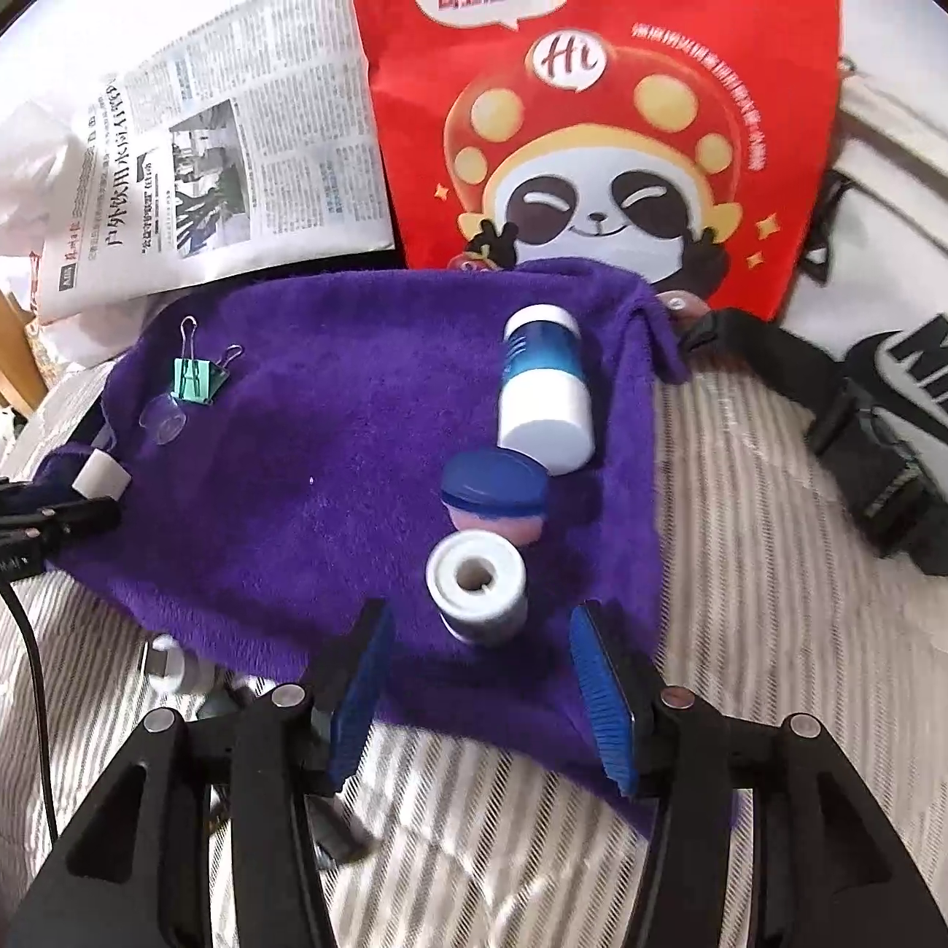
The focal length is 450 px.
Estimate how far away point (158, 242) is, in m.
0.211
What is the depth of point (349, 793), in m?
0.125
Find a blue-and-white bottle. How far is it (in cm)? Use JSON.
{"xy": [545, 386], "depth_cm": 16.6}
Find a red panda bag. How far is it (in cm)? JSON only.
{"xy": [604, 139], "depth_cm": 15.5}
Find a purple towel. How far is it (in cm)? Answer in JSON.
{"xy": [327, 467], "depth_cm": 19.7}
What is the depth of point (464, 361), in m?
0.228
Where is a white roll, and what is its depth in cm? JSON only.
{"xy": [475, 586], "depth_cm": 13.8}
